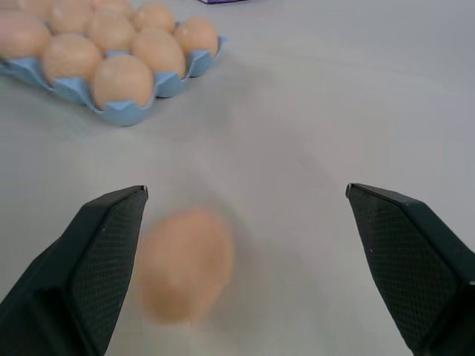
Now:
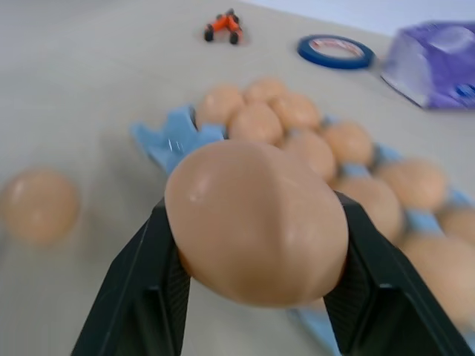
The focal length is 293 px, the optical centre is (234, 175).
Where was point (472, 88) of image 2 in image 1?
out of view
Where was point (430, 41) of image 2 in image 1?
out of view
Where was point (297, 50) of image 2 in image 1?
out of view
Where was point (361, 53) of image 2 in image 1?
out of view
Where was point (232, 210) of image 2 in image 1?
out of view
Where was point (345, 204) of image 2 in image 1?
on the gripper
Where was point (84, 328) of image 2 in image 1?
on the gripper
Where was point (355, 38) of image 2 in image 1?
out of view
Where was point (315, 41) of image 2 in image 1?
out of view
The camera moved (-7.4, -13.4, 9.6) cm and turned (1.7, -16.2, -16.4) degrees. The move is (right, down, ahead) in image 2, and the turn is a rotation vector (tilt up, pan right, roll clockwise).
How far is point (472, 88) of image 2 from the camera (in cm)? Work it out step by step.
In image 1: out of view, so can't triangulate
Depth by eye ≈ 33.5 cm
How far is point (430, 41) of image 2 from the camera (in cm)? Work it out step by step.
In image 1: out of view, so can't triangulate
Depth by eye ≈ 33.6 cm
